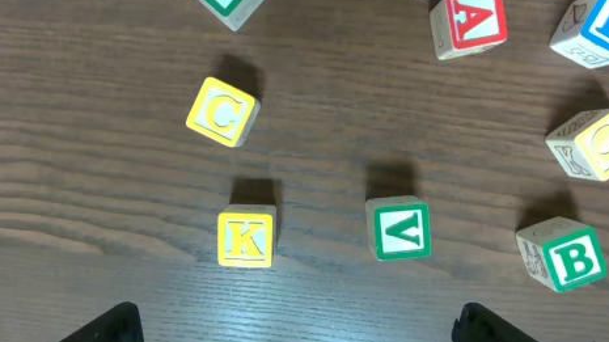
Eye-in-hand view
Quick one: depth of the point at column 63, row 321? A rough figure will do.
It's about 270 millimeters away.
depth of the point at column 519, row 290
A rough figure will do.
Roughly 266 millimeters.
How far apart are the point at column 519, row 290 and the point at column 152, row 185 in real space, point to point? A rough figure will do.
Around 238 millimeters, point to point.
From the camera, how far is the point at column 152, row 185? A rough figure will do.
It's roughly 263 millimeters from the lens.
From where this photo was taken, how far away is the point at column 532, row 244? A rough figure will do.
Roughly 245 millimeters from the viewpoint.
Please give distance of the point at column 546, row 304 from the point at column 418, row 324. A rough figure will do.
Just about 81 millimeters.
